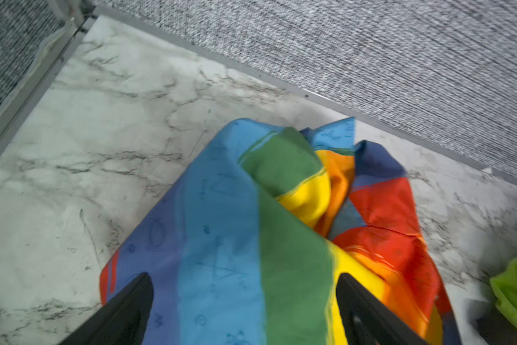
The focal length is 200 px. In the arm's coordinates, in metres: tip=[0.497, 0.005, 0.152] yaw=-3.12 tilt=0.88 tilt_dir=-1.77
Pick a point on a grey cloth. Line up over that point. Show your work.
Grey cloth: pixel (414, 52)
Spot straight below the gripper: (222, 275)
Offset right in the image ≈ 0.275 m
Offset up in the image ≈ 0.267 m
Image right, in the arm's axes = (cos(yaw), sin(yaw)) = (cos(-3.12), sin(-3.12)) = (-1.000, -0.022)
Image up, in the arm's axes = (-sin(yaw), cos(yaw)) = (0.022, -1.000)
Move = offset right * image right + offset up * image up = 0.275 * (-1.000, -0.022) + 0.267 * (0.022, -1.000) = (-0.269, -0.273) m
New position = tip + move = (0.497, 0.005) + (-0.269, -0.273) = (0.228, -0.268) m
Distance to move = sqrt((-0.269)^2 + (-0.273)^2) = 0.383 m
Lined up already (within 0.02 m)? 0.383 >= 0.02, so no
